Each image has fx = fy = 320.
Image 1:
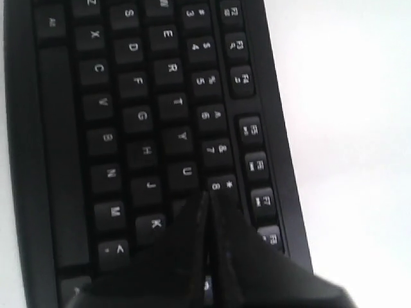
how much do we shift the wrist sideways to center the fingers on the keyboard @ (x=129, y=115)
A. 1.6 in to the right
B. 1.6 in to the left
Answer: B
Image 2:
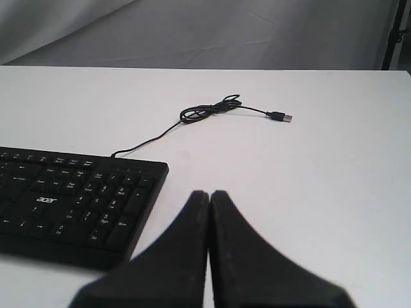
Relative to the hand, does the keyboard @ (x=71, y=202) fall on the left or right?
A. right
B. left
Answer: B
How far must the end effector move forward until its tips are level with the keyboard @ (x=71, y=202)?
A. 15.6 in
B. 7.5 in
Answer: B
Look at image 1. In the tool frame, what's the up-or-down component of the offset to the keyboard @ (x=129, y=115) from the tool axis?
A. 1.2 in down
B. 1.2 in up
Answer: B
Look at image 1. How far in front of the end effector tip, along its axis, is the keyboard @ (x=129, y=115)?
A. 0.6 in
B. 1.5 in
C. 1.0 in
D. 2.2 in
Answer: D
